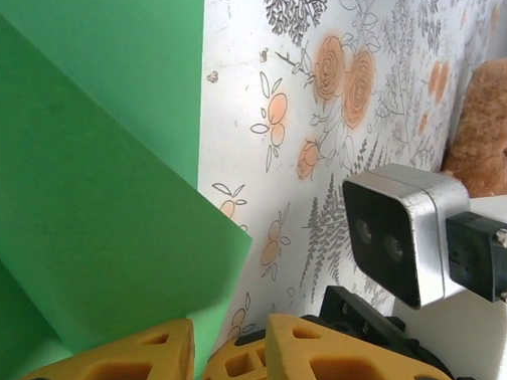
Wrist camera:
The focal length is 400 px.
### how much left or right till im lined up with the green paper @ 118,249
left 2.3 cm

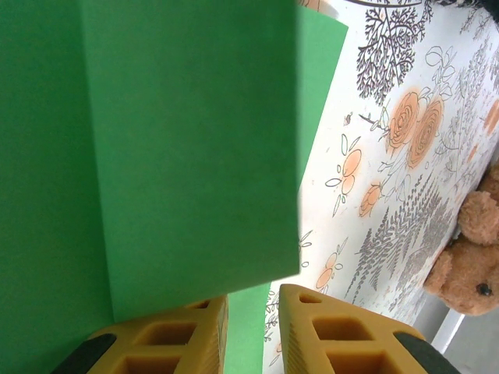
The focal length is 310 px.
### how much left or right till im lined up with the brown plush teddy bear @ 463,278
right 29.4 cm

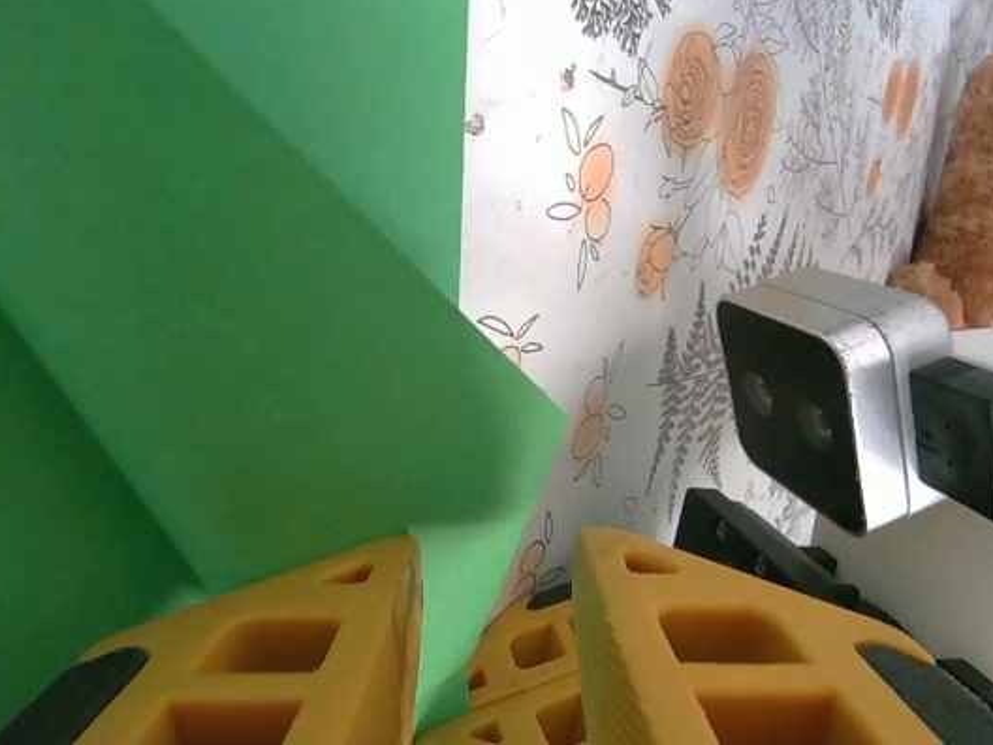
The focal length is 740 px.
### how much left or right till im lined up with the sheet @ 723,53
right 5.5 cm

